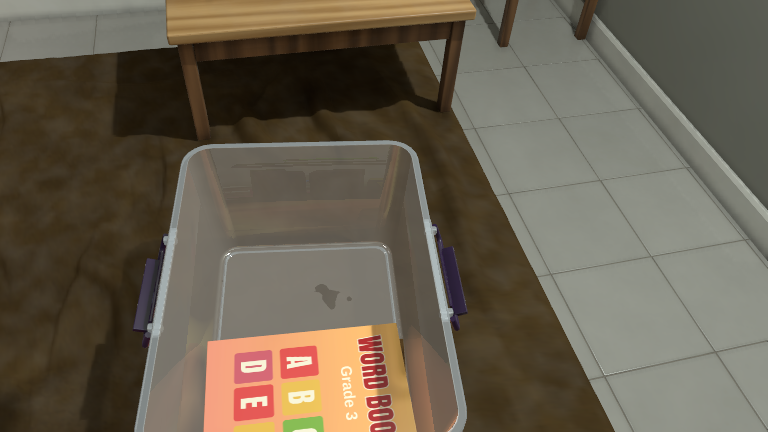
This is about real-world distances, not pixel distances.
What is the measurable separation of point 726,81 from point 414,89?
1.06 m

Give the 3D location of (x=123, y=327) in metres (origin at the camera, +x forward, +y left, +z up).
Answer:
(0.870, 0.366, -0.157)

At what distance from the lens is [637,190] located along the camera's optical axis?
1880 mm

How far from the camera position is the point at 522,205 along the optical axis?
5.938 ft

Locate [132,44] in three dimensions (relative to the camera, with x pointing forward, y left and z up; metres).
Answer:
(2.242, 0.911, 0.621)

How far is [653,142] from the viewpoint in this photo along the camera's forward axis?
2.04 m

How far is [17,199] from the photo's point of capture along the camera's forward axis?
3.382 ft

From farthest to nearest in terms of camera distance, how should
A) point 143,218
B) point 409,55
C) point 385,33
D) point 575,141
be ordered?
point 575,141, point 409,55, point 385,33, point 143,218

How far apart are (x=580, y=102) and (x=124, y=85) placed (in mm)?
1525

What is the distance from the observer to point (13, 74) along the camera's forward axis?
4.115 feet

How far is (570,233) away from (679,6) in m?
0.83

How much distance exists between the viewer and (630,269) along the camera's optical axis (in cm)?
167.2

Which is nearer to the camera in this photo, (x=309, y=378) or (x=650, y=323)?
(x=309, y=378)

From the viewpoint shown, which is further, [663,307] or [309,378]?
[663,307]

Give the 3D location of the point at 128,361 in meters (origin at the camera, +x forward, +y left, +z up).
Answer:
(0.845, 0.349, -0.199)

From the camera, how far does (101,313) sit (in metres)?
0.90

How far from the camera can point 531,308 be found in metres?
0.94

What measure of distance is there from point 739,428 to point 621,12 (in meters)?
1.46

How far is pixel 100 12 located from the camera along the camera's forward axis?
235.4cm

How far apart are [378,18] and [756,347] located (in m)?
1.24

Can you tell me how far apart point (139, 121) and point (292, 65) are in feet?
1.11

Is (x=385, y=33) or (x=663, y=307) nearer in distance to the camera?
(x=385, y=33)

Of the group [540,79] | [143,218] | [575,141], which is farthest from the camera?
[540,79]
